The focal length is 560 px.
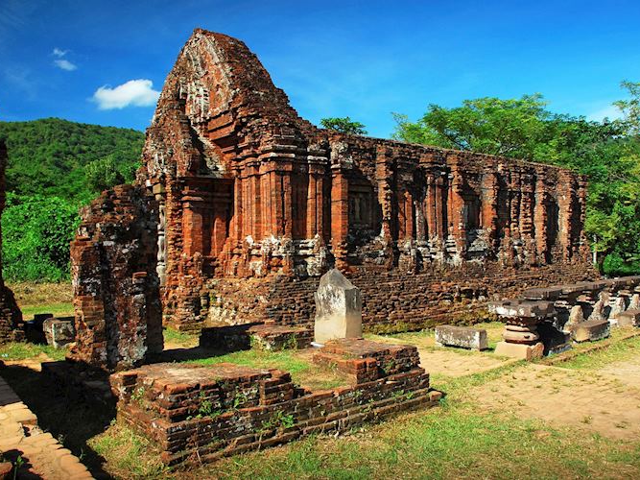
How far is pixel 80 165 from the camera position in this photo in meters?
52.3

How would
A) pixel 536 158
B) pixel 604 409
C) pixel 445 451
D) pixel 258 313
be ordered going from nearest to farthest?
pixel 445 451, pixel 604 409, pixel 258 313, pixel 536 158

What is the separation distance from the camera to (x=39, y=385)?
28.0 ft

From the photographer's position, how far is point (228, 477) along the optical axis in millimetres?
5510

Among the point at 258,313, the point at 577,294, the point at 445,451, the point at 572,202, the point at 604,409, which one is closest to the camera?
the point at 445,451

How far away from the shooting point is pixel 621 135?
39334 millimetres

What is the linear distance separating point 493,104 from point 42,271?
28.6 meters

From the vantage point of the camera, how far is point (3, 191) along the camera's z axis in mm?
12623

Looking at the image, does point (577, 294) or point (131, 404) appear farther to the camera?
point (577, 294)

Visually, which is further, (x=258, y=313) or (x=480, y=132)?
(x=480, y=132)

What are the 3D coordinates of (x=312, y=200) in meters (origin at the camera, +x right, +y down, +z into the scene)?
(-0.20, -1.02, 14.20)

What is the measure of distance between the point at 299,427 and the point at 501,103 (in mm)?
34403

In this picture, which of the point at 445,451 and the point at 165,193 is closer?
the point at 445,451

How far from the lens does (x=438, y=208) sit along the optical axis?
17.4m

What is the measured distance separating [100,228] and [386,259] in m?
9.14

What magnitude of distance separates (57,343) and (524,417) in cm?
914

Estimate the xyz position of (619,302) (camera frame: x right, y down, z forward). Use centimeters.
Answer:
(960, 202, 1798)

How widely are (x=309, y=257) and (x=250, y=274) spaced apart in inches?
59.9

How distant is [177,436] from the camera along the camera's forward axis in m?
5.70

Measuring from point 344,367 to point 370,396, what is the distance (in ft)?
1.77

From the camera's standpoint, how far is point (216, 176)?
14767mm

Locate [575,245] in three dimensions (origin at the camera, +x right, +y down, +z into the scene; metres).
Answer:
(10.73, 0.22, 23.54)

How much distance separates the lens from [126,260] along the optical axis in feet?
27.2
